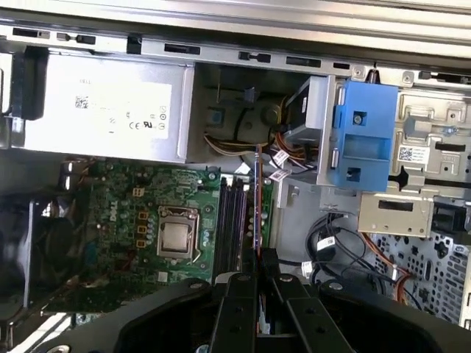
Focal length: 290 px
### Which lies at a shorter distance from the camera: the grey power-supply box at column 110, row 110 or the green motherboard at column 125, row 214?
The grey power-supply box.

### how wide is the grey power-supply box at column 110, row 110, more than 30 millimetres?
Yes.

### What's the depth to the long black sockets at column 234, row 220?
Approx. 371 millimetres.

